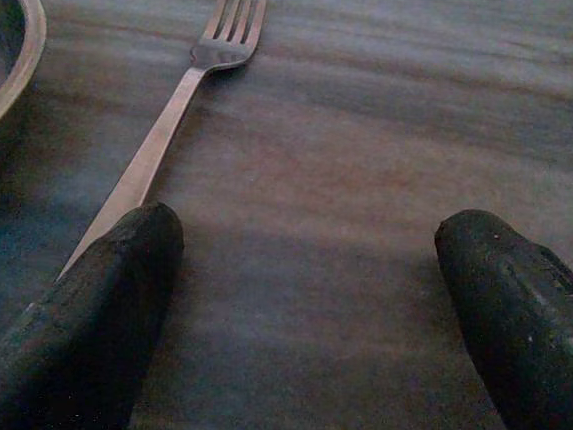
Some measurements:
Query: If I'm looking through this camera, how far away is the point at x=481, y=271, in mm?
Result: 79 mm from the camera.
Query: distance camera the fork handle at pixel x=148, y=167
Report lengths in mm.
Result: It's 109 mm away.
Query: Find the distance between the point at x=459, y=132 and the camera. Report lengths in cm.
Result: Looks like 13.1 cm.
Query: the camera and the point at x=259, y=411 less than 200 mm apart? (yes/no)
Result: Yes.
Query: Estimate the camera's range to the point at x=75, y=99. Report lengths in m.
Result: 0.128 m or so.
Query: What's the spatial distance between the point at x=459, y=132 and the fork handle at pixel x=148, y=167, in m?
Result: Looks like 0.097 m.
